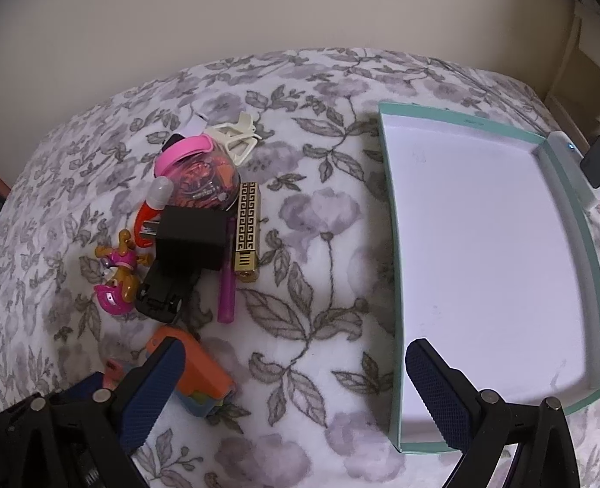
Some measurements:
> Is the white clip at (237, 138) more in the foreground than the adapter at (191, 237)? True or false?
false
> How far apart, point to point, are the spot at pixel (195, 446) and the lighter at (226, 289)?
4.8 in
> Camera distance of the gold bar at (247, 233)?
7.5 in
> Give the depth of the car at (165, 291) relative to the camera.
6.6 in
